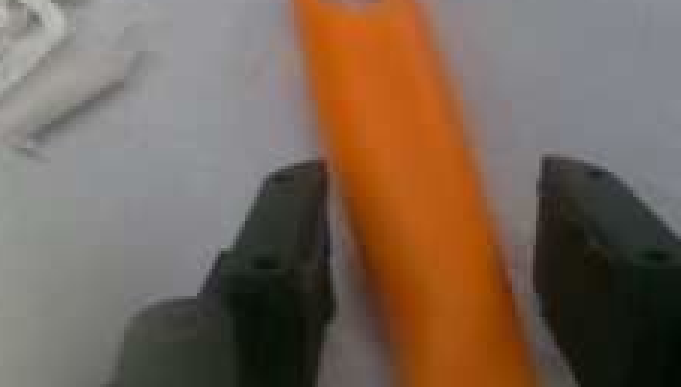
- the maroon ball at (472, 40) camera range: not visible
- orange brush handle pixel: (419, 219)
